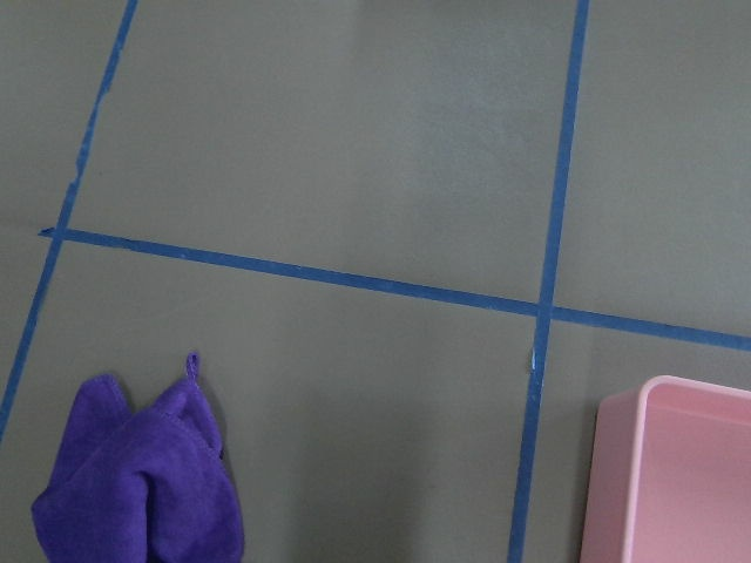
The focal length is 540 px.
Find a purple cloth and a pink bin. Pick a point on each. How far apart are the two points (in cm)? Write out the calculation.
Purple cloth: pixel (139, 492), depth: about 36.4 cm
Pink bin: pixel (669, 501), depth: about 37.6 cm
Gap across the image: about 36.3 cm
Depth gap = 37.6 - 36.4 = 1.2 cm
Straight-line distance = sqrt(gap across the image^2 + depth gap^2) = sqrt(36.3^2 + 1.2^2) = 36.3 cm
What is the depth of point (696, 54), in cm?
44.2
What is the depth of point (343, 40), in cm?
47.2
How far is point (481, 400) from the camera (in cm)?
40.2
